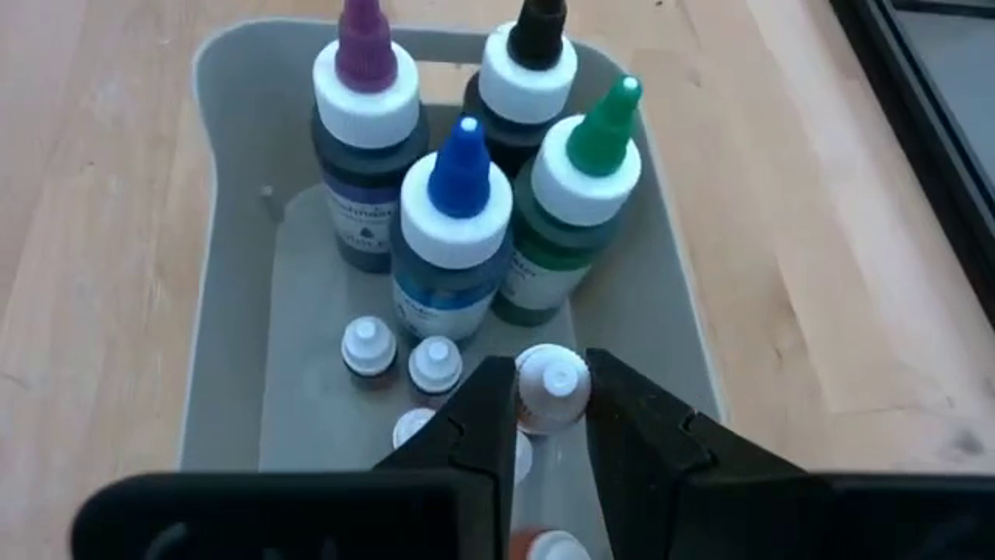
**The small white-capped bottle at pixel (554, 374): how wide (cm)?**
1.2 cm

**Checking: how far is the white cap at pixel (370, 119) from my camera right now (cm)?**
12.7 cm.

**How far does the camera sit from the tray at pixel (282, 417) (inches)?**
It's about 7.2 in away.

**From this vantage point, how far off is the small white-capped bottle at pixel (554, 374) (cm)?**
Depth: 8.5 cm.

